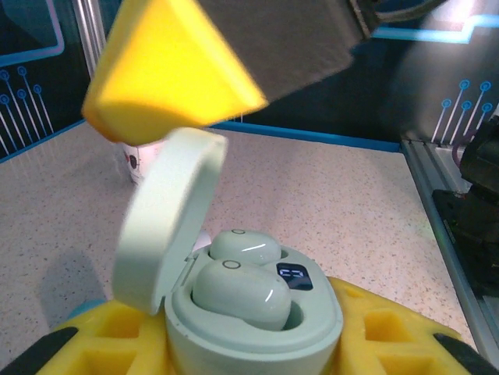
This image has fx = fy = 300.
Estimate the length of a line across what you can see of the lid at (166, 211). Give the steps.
Physical span ≈ 3.5 cm
Edges: (129, 305), (199, 130)
Span in the image = √((199 − 129)² + (305 − 130)²) = 188 px
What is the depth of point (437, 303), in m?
0.309
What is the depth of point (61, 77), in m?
0.663
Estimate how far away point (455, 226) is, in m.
0.396
